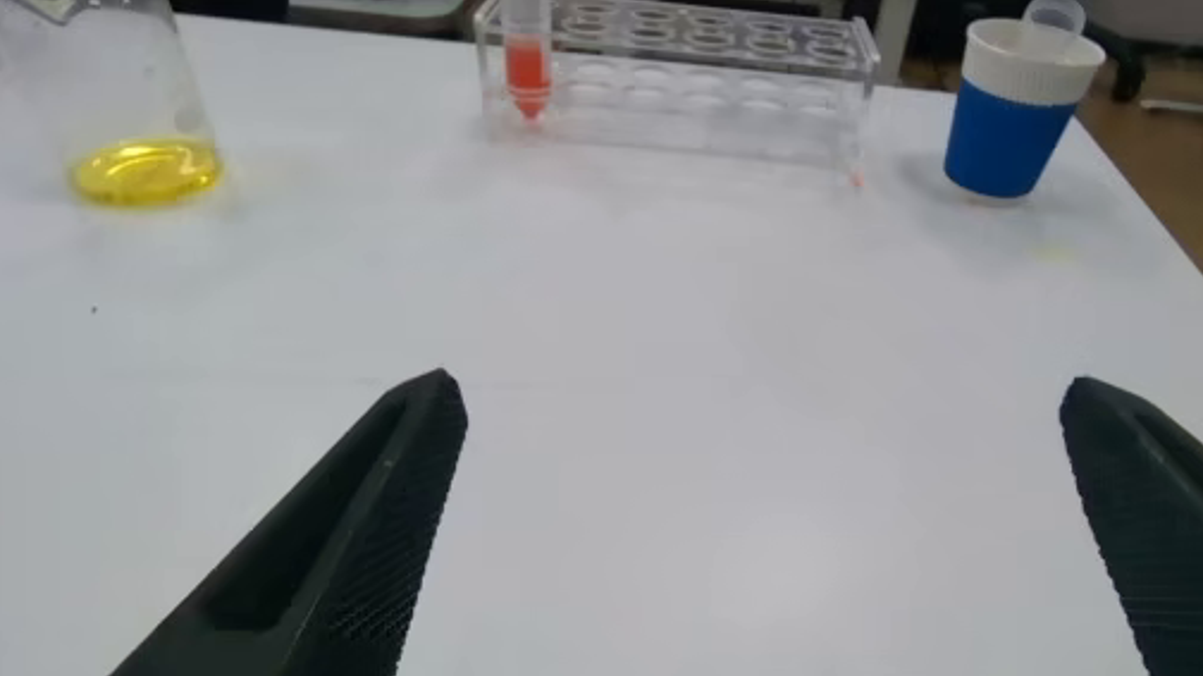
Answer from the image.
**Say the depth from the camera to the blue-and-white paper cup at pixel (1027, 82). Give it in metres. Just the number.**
0.428

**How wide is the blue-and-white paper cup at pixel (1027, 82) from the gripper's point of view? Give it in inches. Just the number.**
2.6

